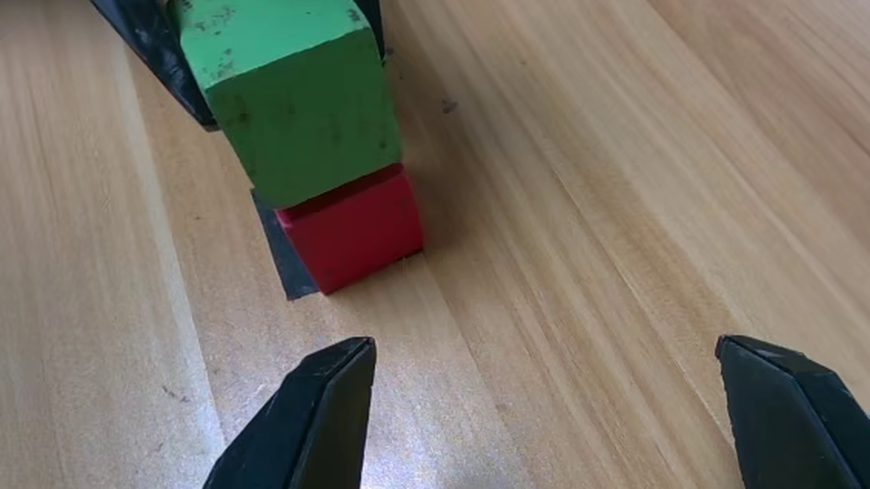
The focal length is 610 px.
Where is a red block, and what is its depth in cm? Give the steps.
Position in the image: (352, 226)
Endpoints: (298, 255), (416, 206)
Size in the image = √((416 - 298)² + (255 - 206)²) = 128 px
Physical size ≈ 3.9 cm
Distance from the camera = focal length · physical size / size in the image = 610 · 3.9 / 128 = 18.6 cm
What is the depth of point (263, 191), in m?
0.155
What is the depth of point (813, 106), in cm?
23.1
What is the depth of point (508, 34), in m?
0.255
